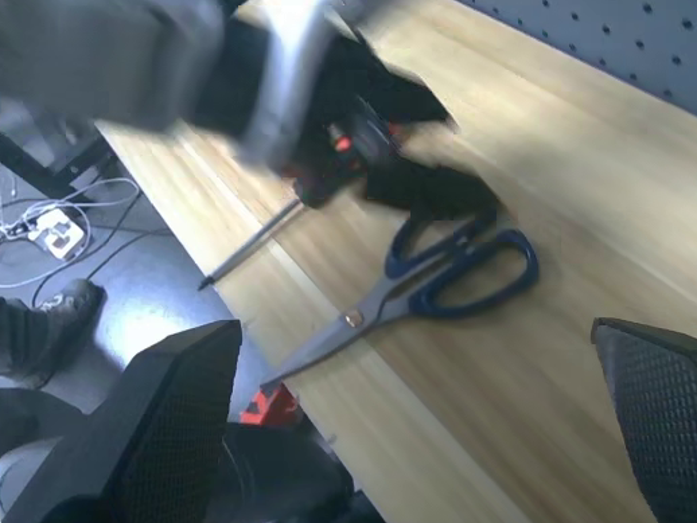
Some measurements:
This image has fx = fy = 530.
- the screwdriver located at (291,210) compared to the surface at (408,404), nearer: the surface at (408,404)
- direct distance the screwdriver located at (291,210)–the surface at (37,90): 20.6 cm
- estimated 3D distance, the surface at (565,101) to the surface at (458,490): 25.4 cm
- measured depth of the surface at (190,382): 7.9 cm
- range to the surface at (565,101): 35.0 cm
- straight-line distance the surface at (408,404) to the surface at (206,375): 21.4 cm
